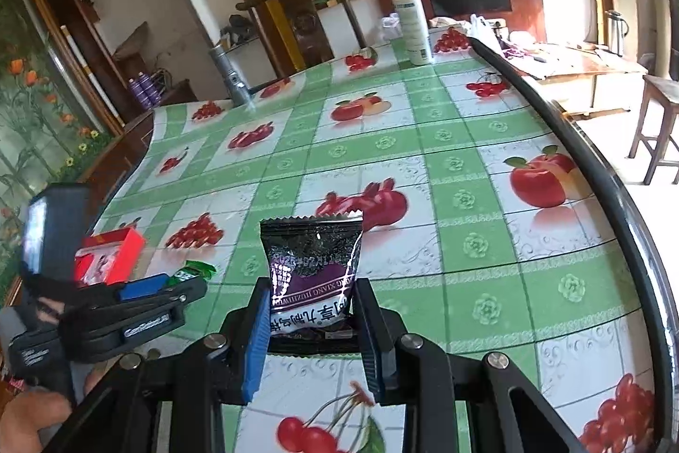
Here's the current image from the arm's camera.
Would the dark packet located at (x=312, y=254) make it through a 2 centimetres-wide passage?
No
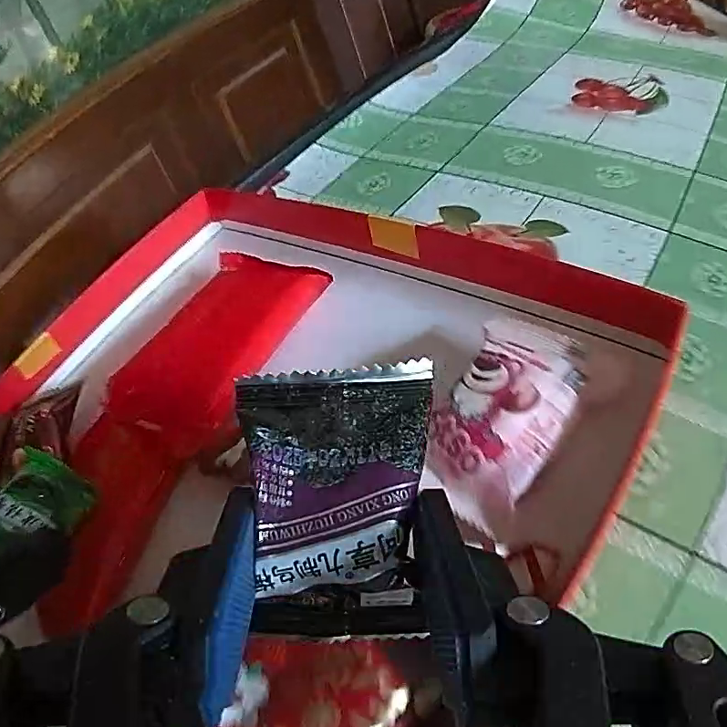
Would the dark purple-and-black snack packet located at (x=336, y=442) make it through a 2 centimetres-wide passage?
No
